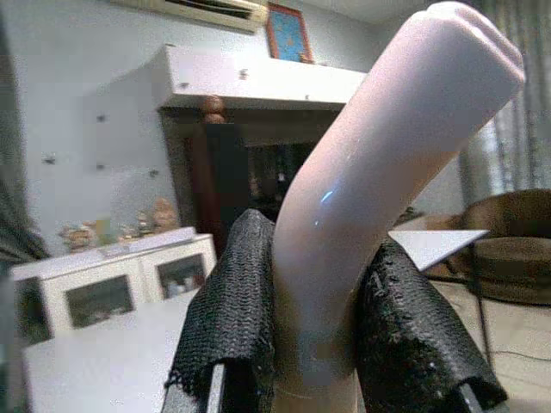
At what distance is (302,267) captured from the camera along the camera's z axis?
2.71 inches

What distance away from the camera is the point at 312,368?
75 millimetres

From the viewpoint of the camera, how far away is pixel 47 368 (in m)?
0.83

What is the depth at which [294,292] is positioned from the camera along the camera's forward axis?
7.1 cm

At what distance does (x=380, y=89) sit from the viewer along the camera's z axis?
0.07 meters

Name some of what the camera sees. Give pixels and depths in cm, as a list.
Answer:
- dustpan handle (379, 173): 6.5 cm

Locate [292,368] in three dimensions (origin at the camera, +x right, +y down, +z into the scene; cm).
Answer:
(0.4, 3.6, 7.5)

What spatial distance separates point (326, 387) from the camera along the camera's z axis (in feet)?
0.25

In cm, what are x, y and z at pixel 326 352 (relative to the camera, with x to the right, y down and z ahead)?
(1.1, 3.2, 7.4)

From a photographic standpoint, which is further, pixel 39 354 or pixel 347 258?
pixel 39 354

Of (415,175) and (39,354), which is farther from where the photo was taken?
(39,354)

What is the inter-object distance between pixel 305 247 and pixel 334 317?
0.053 ft

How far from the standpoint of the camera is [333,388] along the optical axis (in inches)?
3.01

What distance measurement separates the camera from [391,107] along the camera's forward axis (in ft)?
0.21

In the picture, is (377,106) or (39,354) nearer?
(377,106)

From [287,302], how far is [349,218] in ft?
0.07
